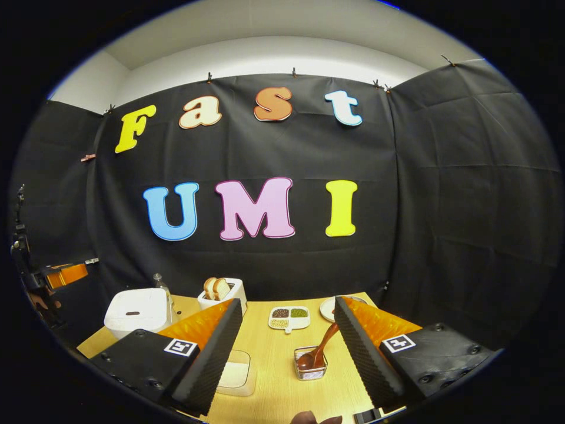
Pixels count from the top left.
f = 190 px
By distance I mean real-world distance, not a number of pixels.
> Measure point (169,280) to point (332,150), straight line.
~1137mm.
> Tell me the distance from the viewpoint to point (332,150).
~847mm.
> Give me the range from the camera to point (417,158).
~737mm.
